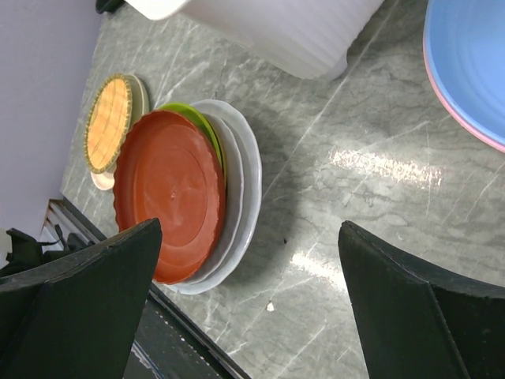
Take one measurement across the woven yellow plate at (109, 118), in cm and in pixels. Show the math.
Real size ≈ 17.5 cm
Edge pixels: (97, 173), (120, 74)
Size in the image = √((120 − 97)² + (173 − 74)²) = 102 px
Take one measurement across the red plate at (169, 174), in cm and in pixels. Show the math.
Real size ≈ 17.1 cm
Edge pixels: (169, 111), (169, 283)
Size in the image = 283 − 111 = 172 px
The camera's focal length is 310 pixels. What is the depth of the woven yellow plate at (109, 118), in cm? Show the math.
Depth = focal length × real size / size in the image = 310 × 17.5 / 102 = 53.2 cm
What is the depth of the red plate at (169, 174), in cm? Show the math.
Depth = focal length × real size / size in the image = 310 × 17.1 / 172 = 30.8 cm
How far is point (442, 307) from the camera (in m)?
0.064
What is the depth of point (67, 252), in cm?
56.8
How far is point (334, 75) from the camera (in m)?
0.280
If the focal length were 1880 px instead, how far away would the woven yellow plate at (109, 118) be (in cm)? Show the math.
Depth = focal length × real size / size in the image = 1880 × 17.5 / 102 = 322.5 cm
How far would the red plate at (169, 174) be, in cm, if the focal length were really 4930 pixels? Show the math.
Depth = focal length × real size / size in the image = 4930 × 17.1 / 172 = 490.1 cm
